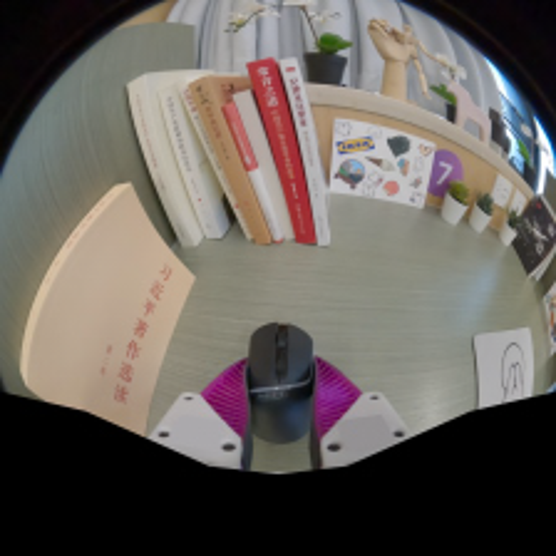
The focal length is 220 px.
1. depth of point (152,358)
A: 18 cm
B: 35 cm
A
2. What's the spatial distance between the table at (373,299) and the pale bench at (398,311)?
3 cm
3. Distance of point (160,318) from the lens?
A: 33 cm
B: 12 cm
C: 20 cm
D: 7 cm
C
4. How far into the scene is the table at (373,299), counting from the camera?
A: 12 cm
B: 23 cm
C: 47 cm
B
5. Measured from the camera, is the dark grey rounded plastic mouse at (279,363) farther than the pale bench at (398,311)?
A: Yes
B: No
B
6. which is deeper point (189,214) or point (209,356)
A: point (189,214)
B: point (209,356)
A
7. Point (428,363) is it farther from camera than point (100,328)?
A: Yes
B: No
A
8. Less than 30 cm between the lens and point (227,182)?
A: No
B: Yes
B
